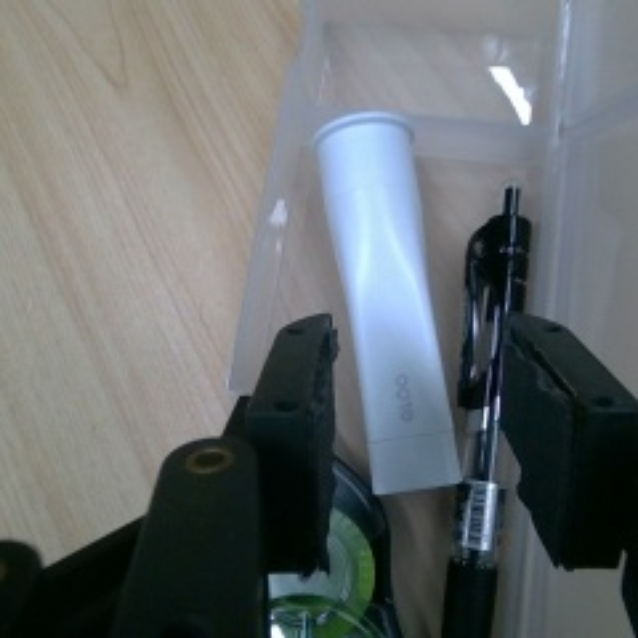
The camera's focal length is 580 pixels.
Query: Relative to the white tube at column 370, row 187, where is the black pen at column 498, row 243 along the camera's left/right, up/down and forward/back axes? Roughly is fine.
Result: right by 3 centimeters, then down by 1 centimeter, then forward by 1 centimeter
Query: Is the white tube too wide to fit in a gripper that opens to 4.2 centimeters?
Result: no
